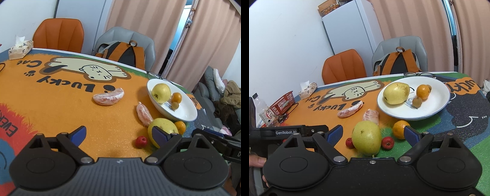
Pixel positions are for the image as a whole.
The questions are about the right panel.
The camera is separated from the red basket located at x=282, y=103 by 56.0cm.
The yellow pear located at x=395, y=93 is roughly 7.5cm across.
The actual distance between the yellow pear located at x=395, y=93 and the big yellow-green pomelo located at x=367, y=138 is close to 14.6cm.
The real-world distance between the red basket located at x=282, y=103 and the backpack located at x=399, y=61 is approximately 85.5cm.
